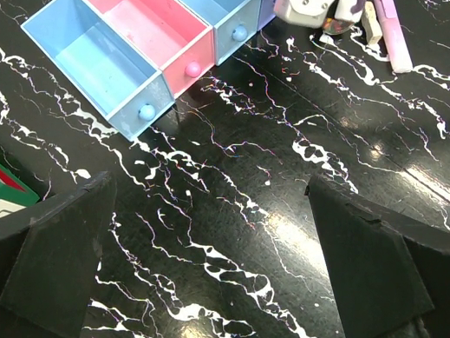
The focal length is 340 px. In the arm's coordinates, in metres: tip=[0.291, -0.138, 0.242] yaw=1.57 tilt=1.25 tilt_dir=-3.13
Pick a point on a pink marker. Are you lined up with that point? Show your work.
Pink marker: pixel (400, 57)
Where the gripper would land if lowered vertically: (223, 237)
Gap right in the picture: about 0.221 m
Gap up in the picture: about 0.216 m
Picture right, in the arm's axes = (cos(yaw), sin(yaw)) = (cos(1.57), sin(1.57)) = (0.001, 1.000)
Picture up, in the arm's axes = (-sin(yaw), cos(yaw)) = (-1.000, 0.001)
Move = gap right * picture right + gap up * picture up = 0.221 * (0.001, 1.000) + 0.216 * (-1.000, 0.001) = (-0.216, 0.221) m
Goal = tip + move = (0.291, -0.138) + (-0.216, 0.221) = (0.075, 0.083) m
Distance to move = sqrt((-0.216)^2 + 0.221^2) = 0.309 m
Lined up (within 0.02 m)? 0.309 >= 0.02, so no
